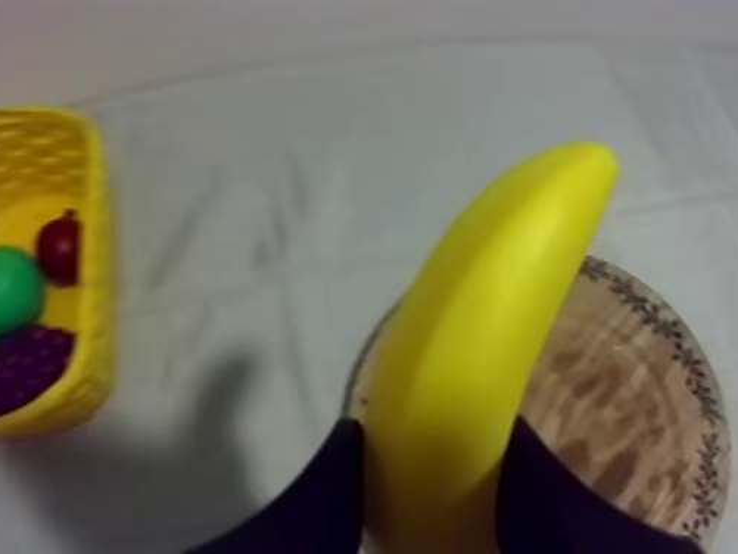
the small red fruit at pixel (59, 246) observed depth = 405 mm
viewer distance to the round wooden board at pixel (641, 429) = 416 mm
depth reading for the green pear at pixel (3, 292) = 370 mm
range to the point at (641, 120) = 546 mm
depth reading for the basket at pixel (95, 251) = 334 mm
